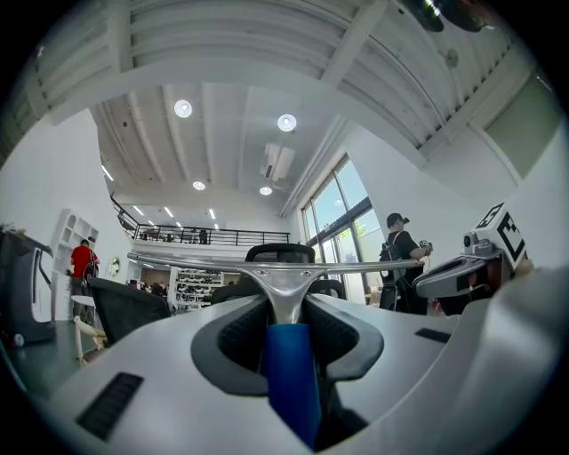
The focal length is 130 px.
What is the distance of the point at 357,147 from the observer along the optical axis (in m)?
2.782

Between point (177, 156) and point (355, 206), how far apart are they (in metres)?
6.570

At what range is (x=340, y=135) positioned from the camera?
10.758 feet

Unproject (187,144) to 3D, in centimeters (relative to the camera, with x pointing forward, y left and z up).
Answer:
(382.5, 350.6, 312.8)

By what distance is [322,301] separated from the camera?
8.0 centimetres

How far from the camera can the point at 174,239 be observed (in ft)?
15.930

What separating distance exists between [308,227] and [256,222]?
2423 mm

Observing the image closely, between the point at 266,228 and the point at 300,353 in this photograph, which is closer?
the point at 300,353

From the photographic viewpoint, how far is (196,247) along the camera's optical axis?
492.0 centimetres

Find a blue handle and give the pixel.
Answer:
[289, 378]

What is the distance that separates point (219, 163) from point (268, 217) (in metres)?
3.279

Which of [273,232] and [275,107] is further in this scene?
[273,232]

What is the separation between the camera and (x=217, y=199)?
5.720m

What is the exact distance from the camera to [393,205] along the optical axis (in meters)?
2.021

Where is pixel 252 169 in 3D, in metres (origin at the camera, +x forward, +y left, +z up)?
(5.078, 1.231, 2.425)

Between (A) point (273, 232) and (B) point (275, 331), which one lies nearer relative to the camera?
(B) point (275, 331)

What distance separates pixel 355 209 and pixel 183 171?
258.73 inches

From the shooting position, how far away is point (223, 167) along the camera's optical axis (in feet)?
16.291
